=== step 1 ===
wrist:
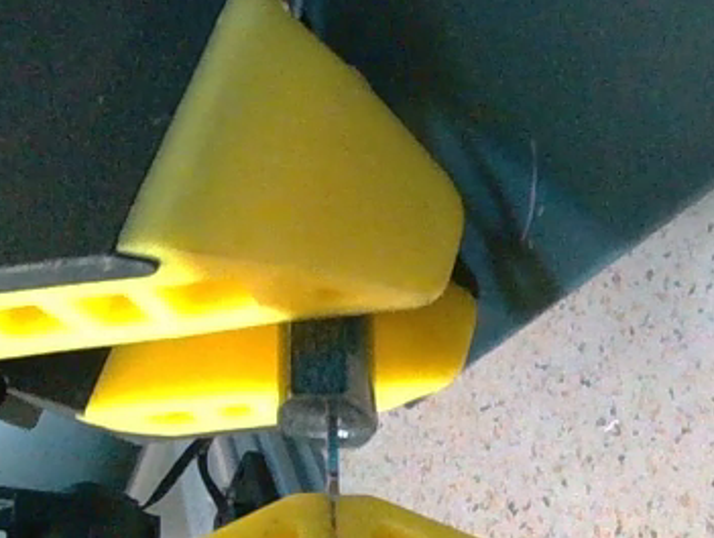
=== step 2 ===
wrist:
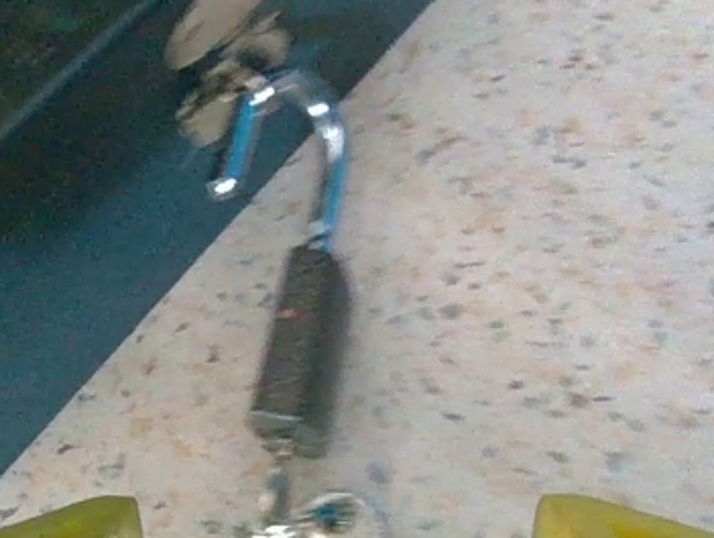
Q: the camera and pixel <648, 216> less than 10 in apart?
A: Yes
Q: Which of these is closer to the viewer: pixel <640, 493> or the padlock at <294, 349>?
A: The padlock at <294, 349> is the nearer one.
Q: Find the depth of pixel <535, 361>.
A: That's 6.2 in.
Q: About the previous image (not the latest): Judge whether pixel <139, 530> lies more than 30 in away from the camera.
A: No
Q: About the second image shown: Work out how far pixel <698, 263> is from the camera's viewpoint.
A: Maybe 6.6 in.
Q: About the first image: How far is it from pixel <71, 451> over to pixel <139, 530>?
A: roughly 15.1 in
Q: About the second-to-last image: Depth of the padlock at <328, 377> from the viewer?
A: Roughly 4.0 in from the viewpoint.
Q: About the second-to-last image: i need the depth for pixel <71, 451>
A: Close to 29.2 in.
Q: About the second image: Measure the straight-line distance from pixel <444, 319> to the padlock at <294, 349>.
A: 1.7 in or so.
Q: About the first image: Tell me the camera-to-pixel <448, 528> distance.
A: 3.2 in or so.
